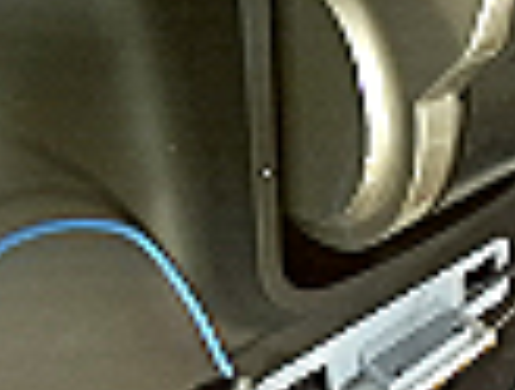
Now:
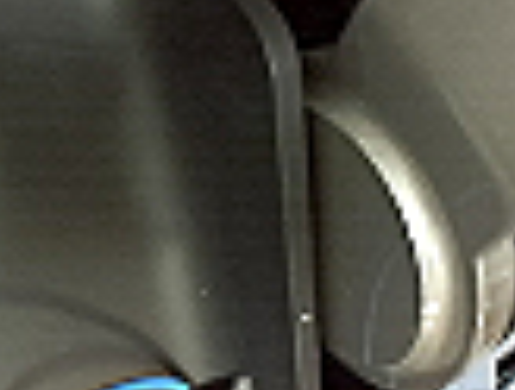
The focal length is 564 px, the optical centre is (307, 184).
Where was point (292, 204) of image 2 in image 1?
[253, 49]
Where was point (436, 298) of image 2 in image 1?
[381, 133]
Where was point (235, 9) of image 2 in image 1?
out of view
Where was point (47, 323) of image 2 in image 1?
[20, 153]
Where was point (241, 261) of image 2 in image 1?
[207, 113]
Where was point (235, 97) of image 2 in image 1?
out of view
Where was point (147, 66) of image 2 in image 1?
out of view
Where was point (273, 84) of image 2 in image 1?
out of view
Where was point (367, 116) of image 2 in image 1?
out of view
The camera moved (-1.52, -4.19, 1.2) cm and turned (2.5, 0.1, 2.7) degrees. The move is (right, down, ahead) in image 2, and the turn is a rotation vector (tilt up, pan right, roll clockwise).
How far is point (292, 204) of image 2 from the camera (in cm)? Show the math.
In image 1: (253, 49)
Lens distortion: small
With the camera's turn undone = (253, 49) rotated by (-2.5, -0.1, -2.7) degrees = (247, 77)
Disparity in y = 77 − 204 = -127 px
Pixels from centre = 77 − 184 = -107 px
Depth = (focal length × move down − pixels from centre × move ahead) / disparity = (564 × (-4.19) − (-107) × 1.2) / (-127) = (-2363.16 − (-128.4)) / (-127) = -2234.76 / (-127) = 17.6 cm
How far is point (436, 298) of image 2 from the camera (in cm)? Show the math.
In image 1: (381, 133)
Lens distortion: small
With the camera's turn undone = (381, 133) rotated by (-2.5, -0.1, -2.7) degrees = (378, 154)
Disparity in y = 154 − 298 = -144 px
Pixels from centre = 154 − 184 = -30 px
Depth = (focal length × move down − pixels from centre × move ahead) / disparity = (564 × (-4.19) − (-30) × 1.2) / (-144) = (-2363.16 − (-36)) / (-144) = -2327.16 / (-144) = 16.2 cm
